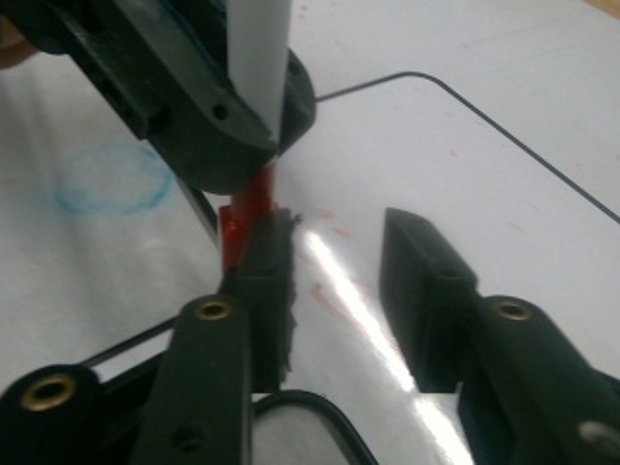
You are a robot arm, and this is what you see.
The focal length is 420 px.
The range from the camera to the blue scribbled circle at column 111, row 179 is 18.1 cm.
The blue scribbled circle at column 111, row 179 lies at a distance from the red cap at column 247, row 208 of about 12.2 cm.
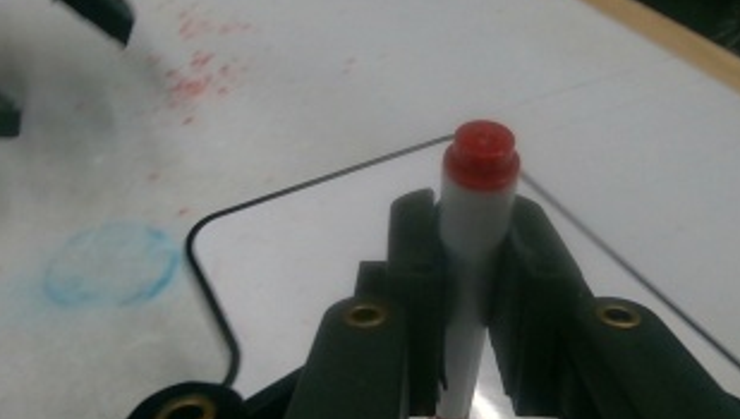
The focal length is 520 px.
The range from the camera to the marker at column 470, row 281 is 8.8 cm.
Pixel column 348, row 355 lies at a distance from the marker at column 470, row 281 of about 3.2 cm.
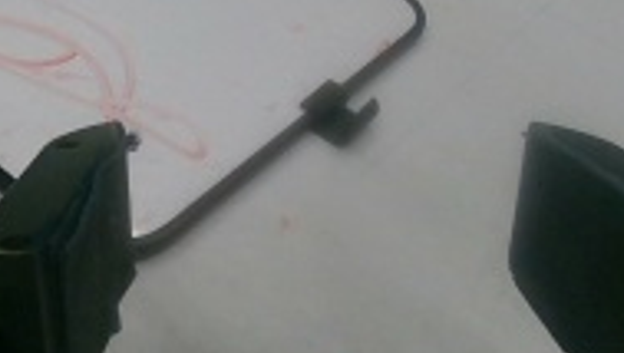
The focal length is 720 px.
The range from the camera to pixel column 364, row 160 is 21.2 cm.
The scribble at column 14, row 34 lies at a distance from pixel column 364, row 160 of about 11.1 cm.
